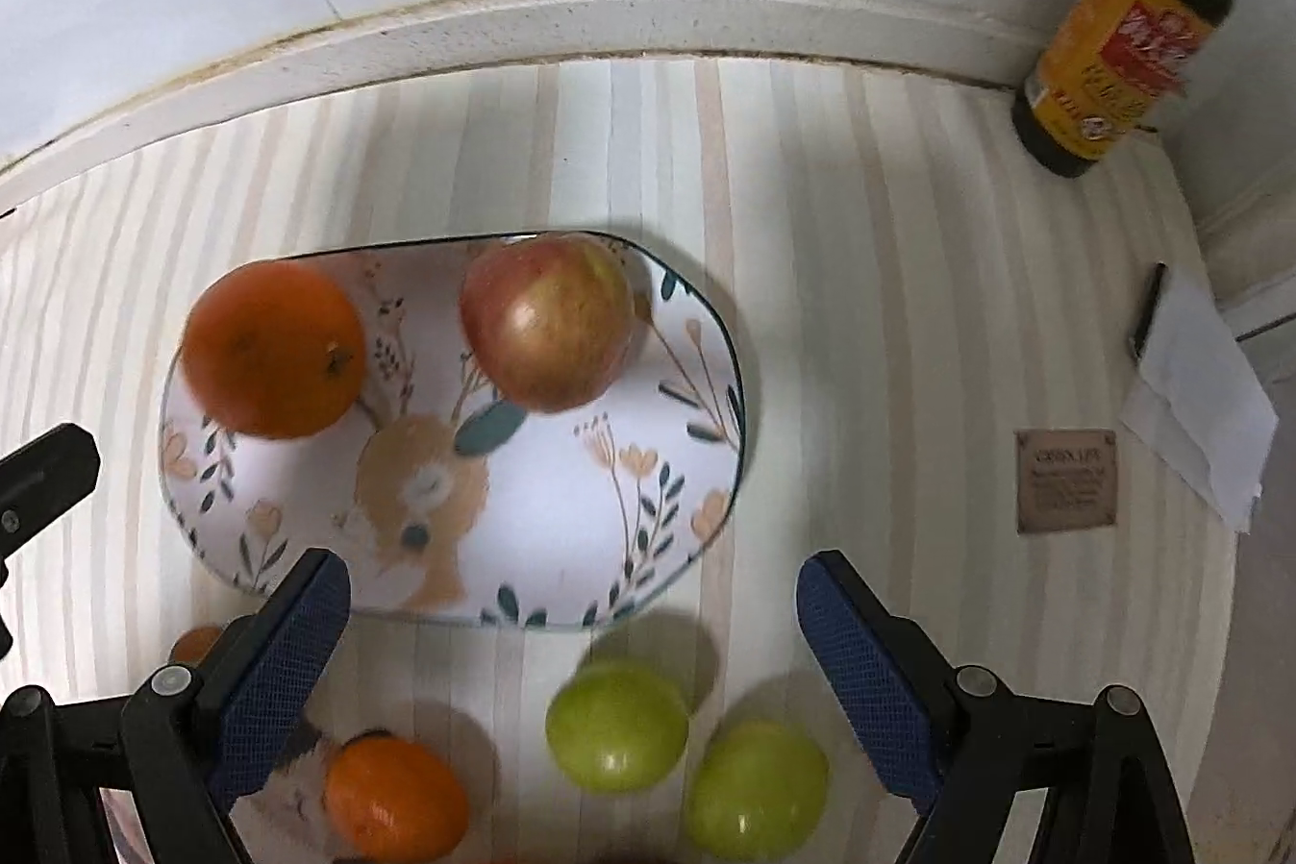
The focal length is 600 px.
Question: Test: the reddish apple at (545,305) width greater than 8 centimetres?
Answer: No

